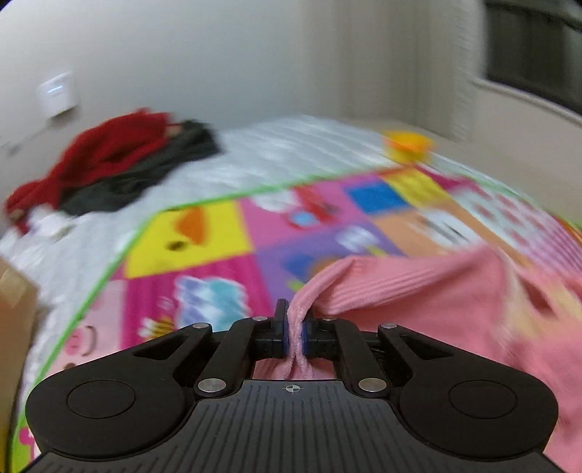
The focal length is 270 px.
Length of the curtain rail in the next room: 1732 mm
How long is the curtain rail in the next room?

The curtain rail in the next room is 1732 mm long.

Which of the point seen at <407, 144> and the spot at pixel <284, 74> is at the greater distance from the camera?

the spot at pixel <284, 74>

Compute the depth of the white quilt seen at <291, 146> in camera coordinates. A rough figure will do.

roughly 78 centimetres

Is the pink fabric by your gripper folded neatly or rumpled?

The pink fabric is rumpled.

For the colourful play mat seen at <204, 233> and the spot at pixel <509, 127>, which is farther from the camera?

the spot at pixel <509, 127>

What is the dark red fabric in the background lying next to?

a black or dark grey cloth

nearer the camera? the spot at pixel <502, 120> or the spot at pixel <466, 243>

the spot at pixel <466, 243>

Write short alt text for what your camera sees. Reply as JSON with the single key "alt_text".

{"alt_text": "A black gripper in front of pink fabric on a colourful patchwork cloth, with white bedding behind it."}

